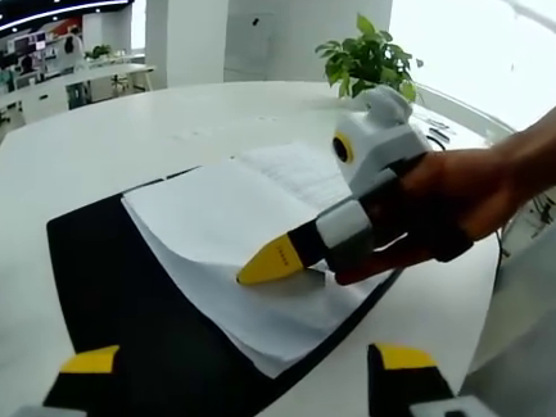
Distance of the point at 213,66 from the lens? 273.7 cm
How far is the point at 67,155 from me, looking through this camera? 41.6 cm
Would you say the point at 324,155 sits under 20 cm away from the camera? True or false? False
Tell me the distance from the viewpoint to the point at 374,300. 24.3 cm
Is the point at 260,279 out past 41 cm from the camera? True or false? False
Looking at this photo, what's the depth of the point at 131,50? 498.9 cm
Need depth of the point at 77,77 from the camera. 168.5 cm
